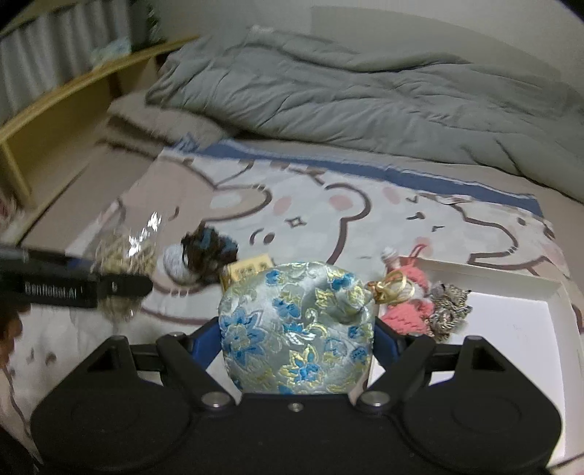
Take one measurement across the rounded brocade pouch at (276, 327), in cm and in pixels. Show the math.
True span ≈ 7.1 cm
Opposite edges: (219, 327), (373, 328)
Span in the image = √((373 − 219)² + (328 − 327)²) = 154 px
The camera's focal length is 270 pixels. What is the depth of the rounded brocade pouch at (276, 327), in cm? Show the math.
Distance = focal length × true span ÷ span in the image = 270 × 7.1 ÷ 154 = 12.4 cm
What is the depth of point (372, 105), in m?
0.630
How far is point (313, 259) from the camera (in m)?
0.400
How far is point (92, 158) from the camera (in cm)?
69.1
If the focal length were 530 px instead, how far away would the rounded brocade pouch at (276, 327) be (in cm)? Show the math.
Distance = focal length × true span ÷ span in the image = 530 × 7.1 ÷ 154 = 24.4 cm
